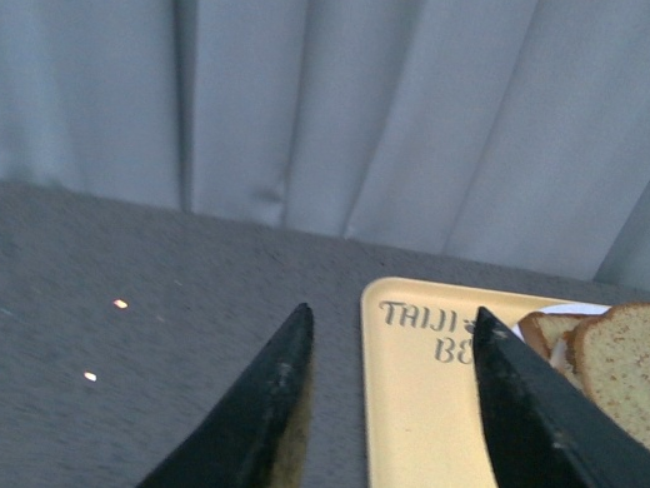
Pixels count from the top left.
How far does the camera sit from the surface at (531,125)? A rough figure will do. The depth of the surface at (531,125) is 39 cm.
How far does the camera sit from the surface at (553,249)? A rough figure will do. The depth of the surface at (553,249) is 46 cm.
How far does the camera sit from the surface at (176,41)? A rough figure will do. The depth of the surface at (176,41) is 38 cm.
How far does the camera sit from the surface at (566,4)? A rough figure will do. The depth of the surface at (566,4) is 33 cm.
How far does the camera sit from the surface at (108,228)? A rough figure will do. The depth of the surface at (108,228) is 42 cm.
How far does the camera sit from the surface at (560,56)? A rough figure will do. The depth of the surface at (560,56) is 35 cm.
